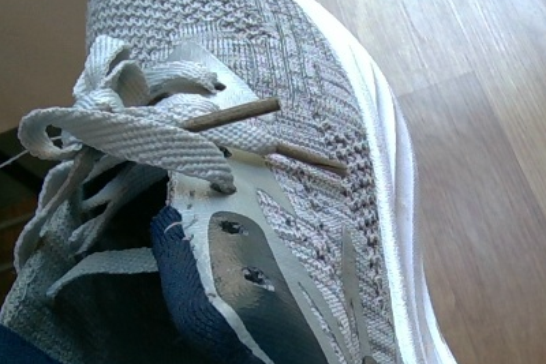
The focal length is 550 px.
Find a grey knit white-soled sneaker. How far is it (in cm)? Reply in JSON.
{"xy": [225, 315], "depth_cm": 7.4}
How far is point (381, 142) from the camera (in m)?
0.15
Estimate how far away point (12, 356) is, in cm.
11.8
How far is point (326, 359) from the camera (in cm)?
8.2
